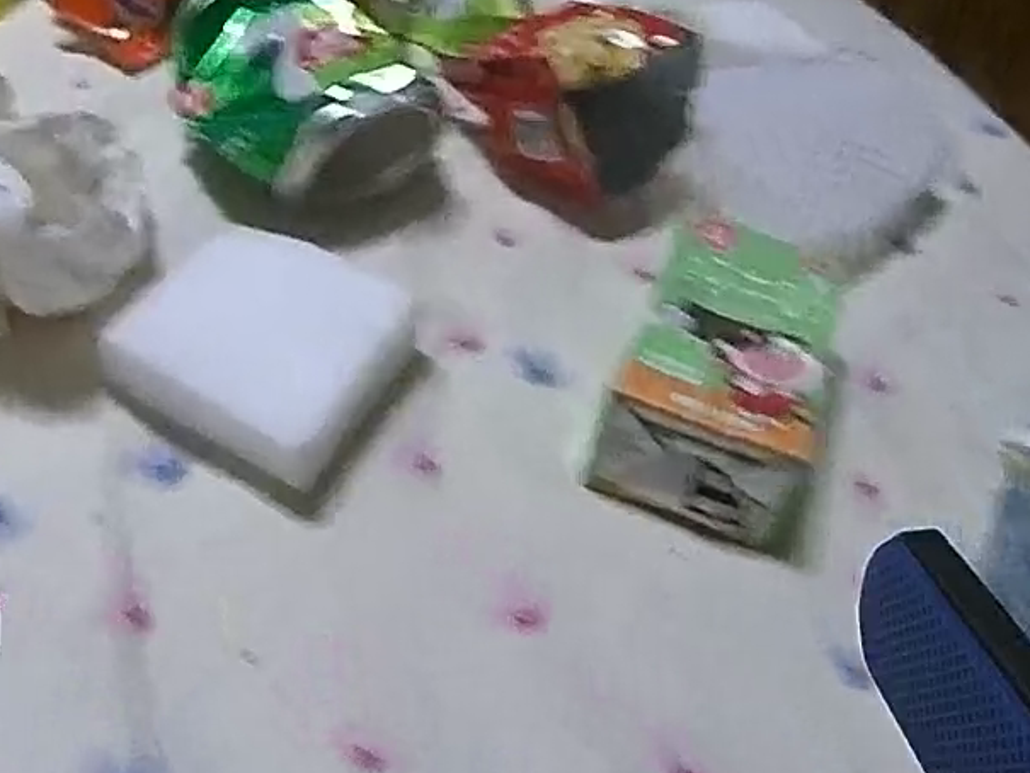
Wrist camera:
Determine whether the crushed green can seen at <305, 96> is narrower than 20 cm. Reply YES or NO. YES
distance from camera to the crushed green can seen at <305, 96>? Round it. 30 cm
